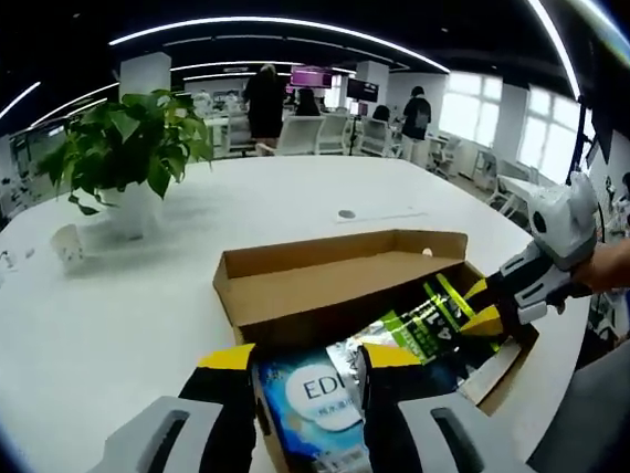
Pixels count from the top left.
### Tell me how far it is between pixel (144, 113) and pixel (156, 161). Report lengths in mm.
87 mm

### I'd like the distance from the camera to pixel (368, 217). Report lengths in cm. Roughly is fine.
55 cm

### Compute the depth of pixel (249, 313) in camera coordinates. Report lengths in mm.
193 mm

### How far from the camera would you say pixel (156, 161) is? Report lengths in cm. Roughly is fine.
30 cm

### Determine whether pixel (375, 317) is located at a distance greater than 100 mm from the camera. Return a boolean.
true

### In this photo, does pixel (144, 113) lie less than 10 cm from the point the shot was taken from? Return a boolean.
false

